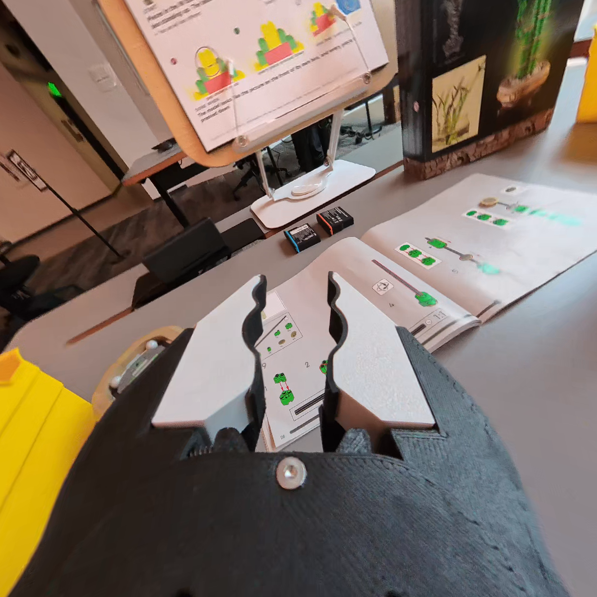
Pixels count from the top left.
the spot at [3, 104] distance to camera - 4.202m.
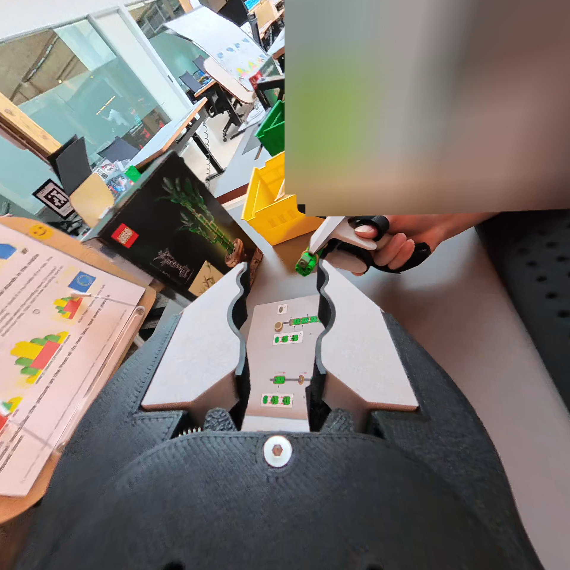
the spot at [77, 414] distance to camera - 0.309m.
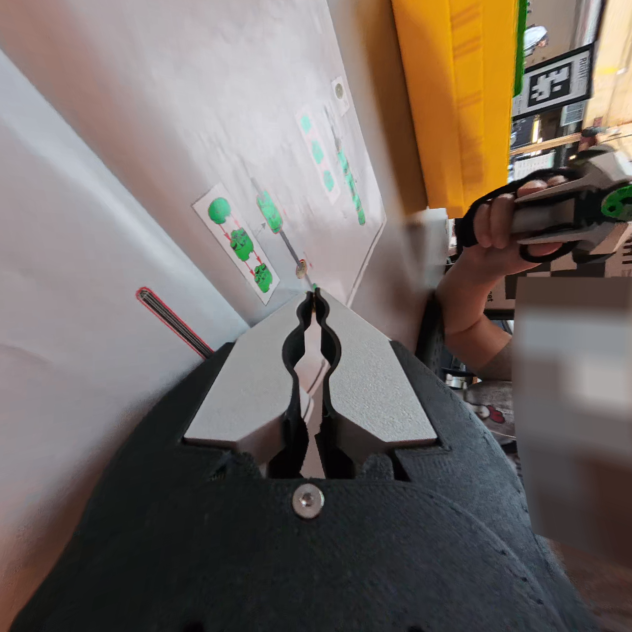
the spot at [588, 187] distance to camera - 0.183m.
